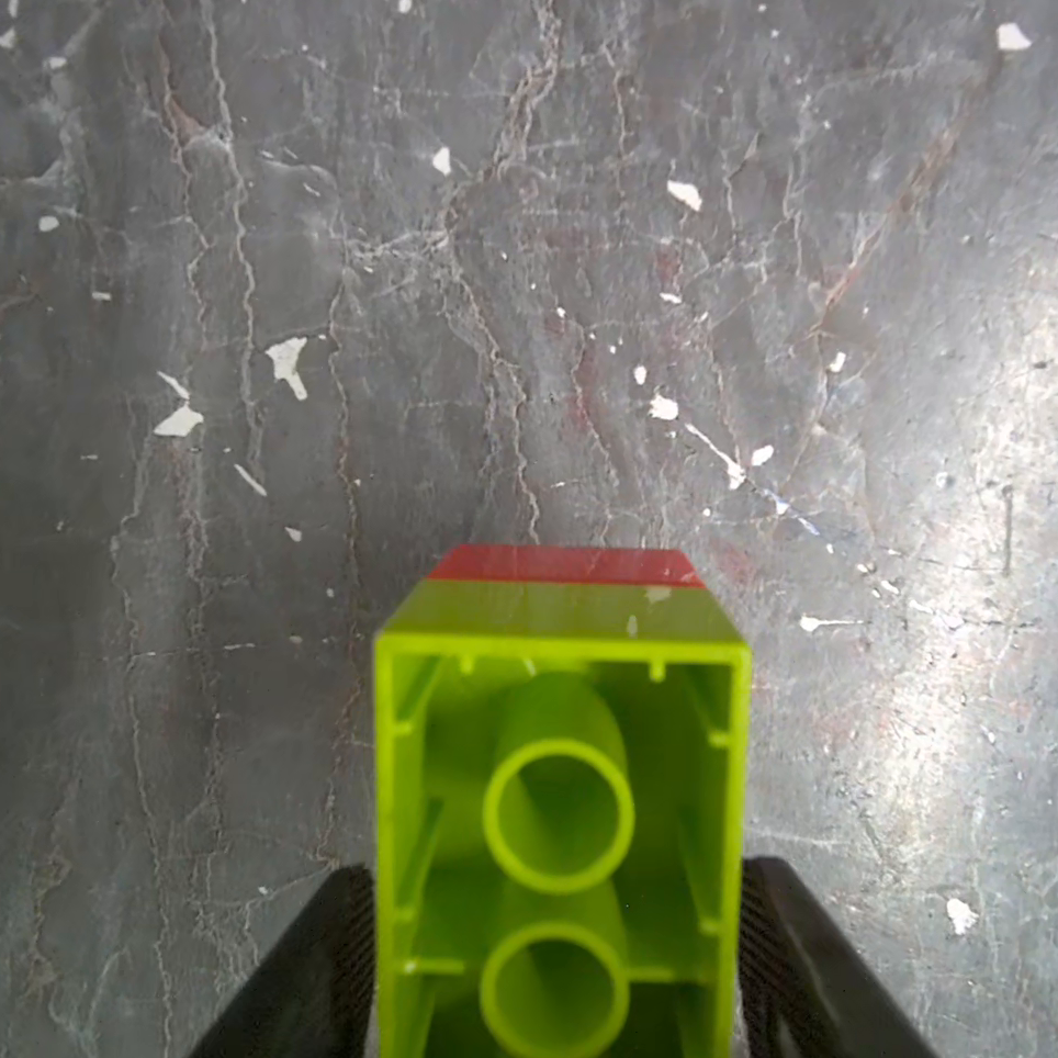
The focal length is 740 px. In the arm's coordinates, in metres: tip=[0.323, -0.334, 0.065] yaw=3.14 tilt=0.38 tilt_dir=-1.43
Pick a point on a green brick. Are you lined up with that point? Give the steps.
Green brick: at (598, 908)
Spot straight below the gripper: (557, 915)
Offset right in the image ≈ 0.006 m
Offset up in the image ≈ 0.014 m
Image right, in the arm's axes = (cos(yaw), sin(yaw)) = (cos(3.14), sin(3.14)) = (-1.000, 0.002)
Image up, in the arm's axes = (-sin(yaw), cos(yaw)) = (-0.002, -1.000)
Move = offset right × image right + offset up × image up = 0.006 × (-1.000, 0.002) + 0.014 × (-0.002, -1.000) = (-0.006, -0.014) m
Target = tip + move = (0.323, -0.334) + (-0.006, -0.014) = (0.317, -0.348) m
Length of the move = √((-0.006)² + (-0.014)²) = 0.015 m
Lined up (within 0.02 m)? 0.015 < 0.02, so yes
